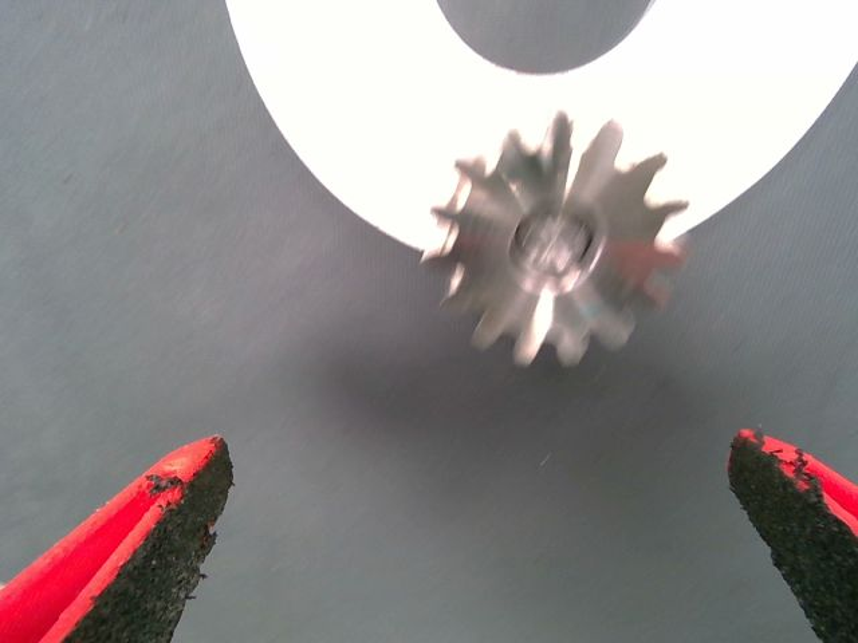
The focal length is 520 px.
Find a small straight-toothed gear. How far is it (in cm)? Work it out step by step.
Pixel: (555, 261)
Opposite edges: (447, 296), (644, 201)
Apparent size = √((644 − 447)² + (296 − 201)²) = 219 px
Real size ≈ 4.3 cm
Depth = focal length × real size ÷ apparent size = 520 × 4.3 ÷ 219 = 10.2 cm
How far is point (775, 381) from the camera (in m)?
0.148
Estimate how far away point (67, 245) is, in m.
0.148
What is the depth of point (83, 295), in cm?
15.4
